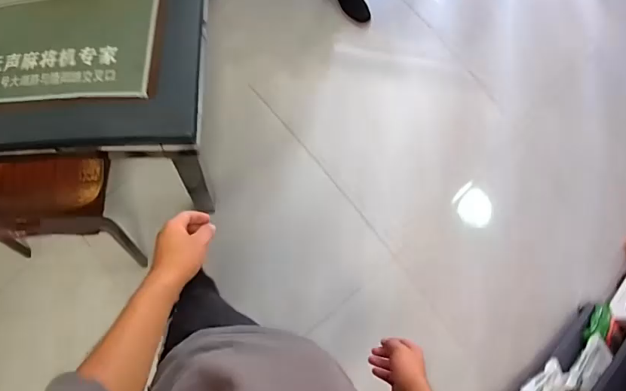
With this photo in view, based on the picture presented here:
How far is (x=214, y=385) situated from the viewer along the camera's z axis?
0.405m

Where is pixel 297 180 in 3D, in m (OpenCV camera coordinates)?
(-0.051, -0.052, 1.563)

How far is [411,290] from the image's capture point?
1551 mm

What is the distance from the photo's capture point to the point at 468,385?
149.0cm

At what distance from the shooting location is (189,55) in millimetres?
830

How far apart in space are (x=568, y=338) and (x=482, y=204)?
0.627 metres

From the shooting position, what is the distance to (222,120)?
1.569 m

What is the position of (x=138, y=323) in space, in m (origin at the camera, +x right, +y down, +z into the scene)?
(-0.194, 0.142, 0.476)

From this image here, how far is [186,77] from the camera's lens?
81.4 centimetres

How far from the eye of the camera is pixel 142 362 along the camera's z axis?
46.3 cm

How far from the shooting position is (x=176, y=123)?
79.9 centimetres

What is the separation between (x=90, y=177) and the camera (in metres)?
1.004

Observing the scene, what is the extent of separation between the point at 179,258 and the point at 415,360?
0.400m

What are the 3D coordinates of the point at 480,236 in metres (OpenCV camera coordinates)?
(0.631, 0.141, 1.657)
